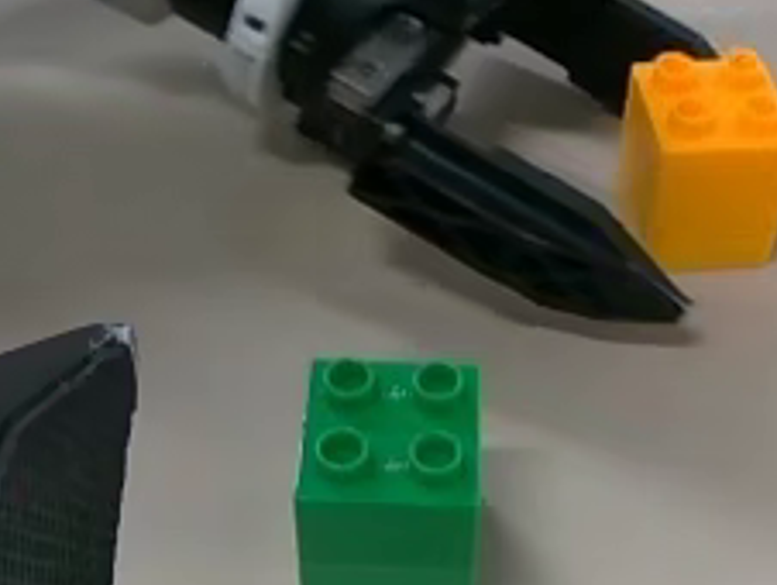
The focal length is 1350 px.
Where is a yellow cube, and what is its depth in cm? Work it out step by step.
Location: (713, 142)
Opposite edges: (709, 63), (709, 266)
Size in the image = 266 - 63 = 203 px
Real size ≈ 4.4 cm
Depth = focal length · real size / size in the image = 1350 · 4.4 / 203 = 29.3 cm
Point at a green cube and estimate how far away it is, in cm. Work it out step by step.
Location: (393, 424)
Opposite edges: (297, 490), (479, 490)
Size in the image = 479 - 297 = 182 px
Real size ≈ 2.8 cm
Depth = focal length · real size / size in the image = 1350 · 2.8 / 182 = 20.8 cm
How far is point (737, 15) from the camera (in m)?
0.355
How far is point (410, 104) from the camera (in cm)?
27.1
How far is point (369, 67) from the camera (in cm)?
27.1
